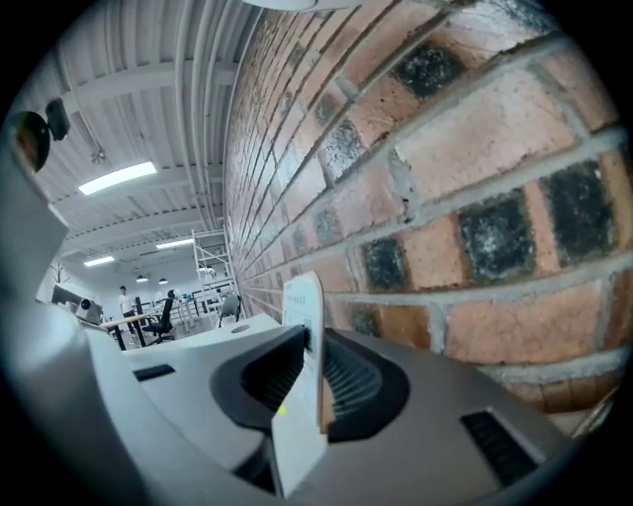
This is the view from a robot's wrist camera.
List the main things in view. Brick wall, gripper, thin white-faced piece, ceiling lights, office chair, desk, person
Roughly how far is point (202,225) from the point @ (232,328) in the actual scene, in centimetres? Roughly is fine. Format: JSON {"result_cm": 424}
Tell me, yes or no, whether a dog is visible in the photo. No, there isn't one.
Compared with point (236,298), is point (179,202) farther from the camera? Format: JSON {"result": true}
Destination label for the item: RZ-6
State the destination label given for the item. RZ-6
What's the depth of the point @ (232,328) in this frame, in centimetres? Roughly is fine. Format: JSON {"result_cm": 38}
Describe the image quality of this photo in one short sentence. It is a wide fisheye view with dark corners and a slightly soft background.
